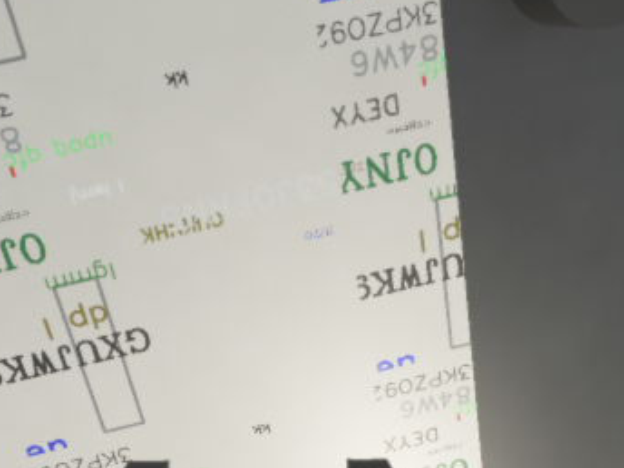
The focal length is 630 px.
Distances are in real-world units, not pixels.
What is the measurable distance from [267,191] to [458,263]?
3.13 inches

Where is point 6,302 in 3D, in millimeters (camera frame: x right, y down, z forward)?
(-108, 24, 215)

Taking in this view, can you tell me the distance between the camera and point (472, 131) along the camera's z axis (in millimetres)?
228

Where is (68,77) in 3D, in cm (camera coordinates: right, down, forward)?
(-7.7, -5.0, 19.5)

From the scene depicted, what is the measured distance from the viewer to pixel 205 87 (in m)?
0.204

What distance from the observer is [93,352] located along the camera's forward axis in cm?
22.8

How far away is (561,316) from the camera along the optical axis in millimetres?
262

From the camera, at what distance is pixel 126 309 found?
0.738ft

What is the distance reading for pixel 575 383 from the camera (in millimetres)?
276

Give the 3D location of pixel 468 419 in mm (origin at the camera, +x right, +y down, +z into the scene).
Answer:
(66, 79, 272)

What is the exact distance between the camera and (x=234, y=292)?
231 millimetres

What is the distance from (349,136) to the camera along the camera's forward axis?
21.9cm

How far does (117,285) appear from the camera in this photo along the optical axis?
221 mm
